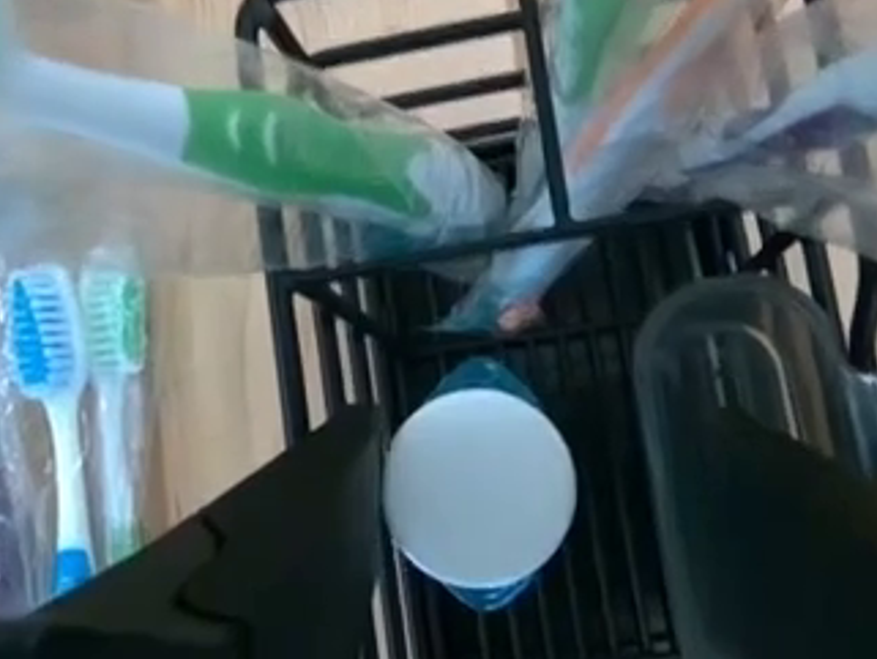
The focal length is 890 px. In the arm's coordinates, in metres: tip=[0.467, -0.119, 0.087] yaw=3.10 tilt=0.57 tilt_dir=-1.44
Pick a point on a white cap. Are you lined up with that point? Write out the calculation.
White cap: at (479, 485)
Spot straight below the gripper: (542, 440)
Offset right in the image ≈ -0.006 m
Offset up in the image ≈ -0.005 m
Image right, in the arm's axes = (cos(yaw), sin(yaw)) = (cos(3.10), sin(3.10)) = (-0.999, 0.042)
Image up, in the arm's axes = (-sin(yaw), cos(yaw)) = (-0.042, -0.999)
Move = offset right × image right + offset up × image up = -0.006 × (-0.999, 0.042) + (-0.005) × (-0.042, -0.999) = (0.006, 0.005) m
Goal = tip + move = (0.467, -0.119) + (0.006, 0.005) = (0.473, -0.114) m
Distance to move = √(0.006² + 0.005²) = 0.008 m
Lined up (within 0.02 m)? 0.008 < 0.02, so yes
